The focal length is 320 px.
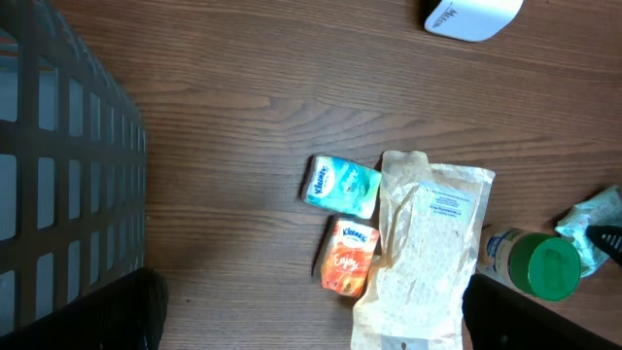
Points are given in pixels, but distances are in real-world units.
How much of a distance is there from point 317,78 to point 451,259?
0.826 ft

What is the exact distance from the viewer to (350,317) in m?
0.362

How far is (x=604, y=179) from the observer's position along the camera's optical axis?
0.435m

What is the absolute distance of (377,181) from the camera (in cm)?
33.6

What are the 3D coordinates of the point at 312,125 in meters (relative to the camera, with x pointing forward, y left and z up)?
(0.352, 0.000, 0.056)

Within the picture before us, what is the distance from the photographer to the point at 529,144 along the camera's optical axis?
1.344ft

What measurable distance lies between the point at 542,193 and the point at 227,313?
42.2 cm

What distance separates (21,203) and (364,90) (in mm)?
324

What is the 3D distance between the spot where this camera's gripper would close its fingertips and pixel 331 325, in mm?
297

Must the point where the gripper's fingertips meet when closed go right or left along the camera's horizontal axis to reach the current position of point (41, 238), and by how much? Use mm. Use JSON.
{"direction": "left", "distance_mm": 93}

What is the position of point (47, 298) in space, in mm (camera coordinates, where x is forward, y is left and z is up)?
(113, 96, -44)

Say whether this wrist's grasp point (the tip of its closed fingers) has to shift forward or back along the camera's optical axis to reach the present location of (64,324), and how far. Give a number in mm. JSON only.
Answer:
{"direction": "back", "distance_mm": 34}

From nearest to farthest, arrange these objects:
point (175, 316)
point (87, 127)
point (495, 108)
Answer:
point (87, 127) < point (175, 316) < point (495, 108)

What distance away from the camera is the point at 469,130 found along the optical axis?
392mm

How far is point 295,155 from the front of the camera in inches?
13.72

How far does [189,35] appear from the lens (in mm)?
325

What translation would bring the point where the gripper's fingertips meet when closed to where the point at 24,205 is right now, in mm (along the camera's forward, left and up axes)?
(5, 91, 24)

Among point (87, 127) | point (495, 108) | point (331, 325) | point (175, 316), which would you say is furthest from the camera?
point (495, 108)

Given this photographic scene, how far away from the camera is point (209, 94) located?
330 millimetres

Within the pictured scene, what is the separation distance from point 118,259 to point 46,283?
0.301 ft

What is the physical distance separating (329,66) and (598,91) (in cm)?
38.3

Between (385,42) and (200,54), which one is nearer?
(200,54)

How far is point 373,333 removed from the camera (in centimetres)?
33.3

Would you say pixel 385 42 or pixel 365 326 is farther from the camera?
pixel 385 42

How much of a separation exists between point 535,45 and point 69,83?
501 mm

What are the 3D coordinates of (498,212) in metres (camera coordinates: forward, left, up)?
(0.401, -0.238, -0.047)

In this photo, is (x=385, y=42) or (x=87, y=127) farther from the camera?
(x=385, y=42)
